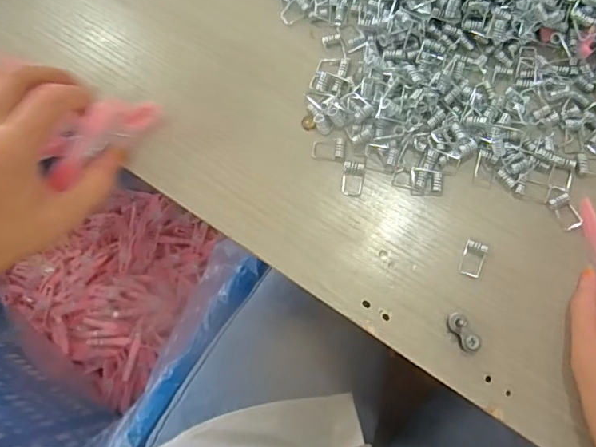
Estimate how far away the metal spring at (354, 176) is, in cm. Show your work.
Opposite edges: (355, 160), (350, 197)
True span ≈ 2.5 cm
Apparent span = √((355 − 350)² + (197 − 160)²) = 37 px
Focal length ≈ 490 px
Depth = focal length × true span ÷ apparent span = 490 × 2.5 ÷ 37 = 33.1 cm
